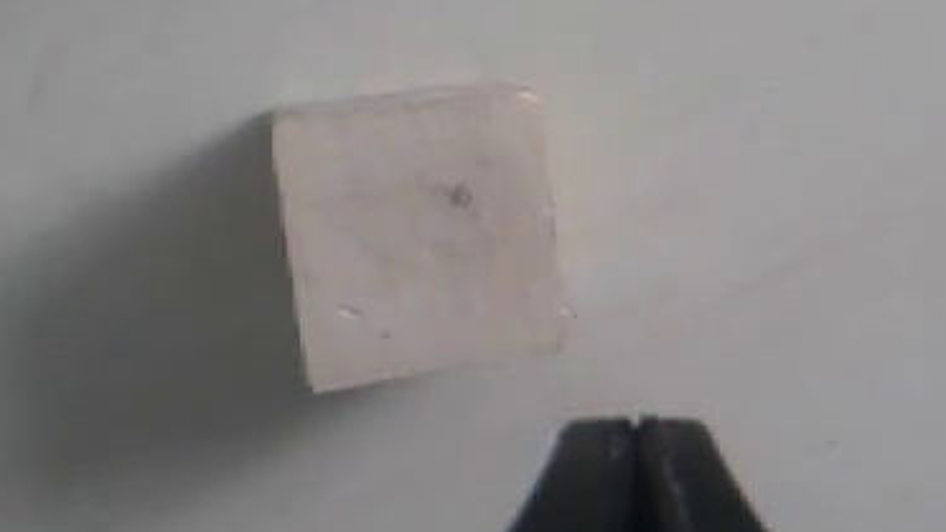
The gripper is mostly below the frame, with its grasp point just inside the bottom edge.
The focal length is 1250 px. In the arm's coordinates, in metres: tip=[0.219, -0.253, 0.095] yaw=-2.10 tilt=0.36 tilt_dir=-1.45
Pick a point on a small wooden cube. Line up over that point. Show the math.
Small wooden cube: pixel (415, 192)
Spot straight below the gripper: (509, 328)
Error right in the picture ~ -0.013 m
Error up in the picture ~ 0.021 m
Picture right, in the arm's axes = (cos(yaw), sin(yaw)) = (cos(-2.10), sin(-2.10)) = (-0.505, -0.863)
Picture up, in the arm's axes = (-sin(yaw), cos(yaw)) = (0.863, -0.505)
Move = error right * picture right + error up * picture up = -0.013 * (-0.505, -0.863) + 0.021 * (0.863, -0.505) = (0.025, 0.001) m
Target = tip + move = (0.219, -0.253) + (0.025, 0.001) = (0.244, -0.252) m
Distance to move = sqrt(0.025**2 + 0.001**2) = 0.025 m
Lined up before moving (within 0.02 m)? 0.025 >= 0.02, so no
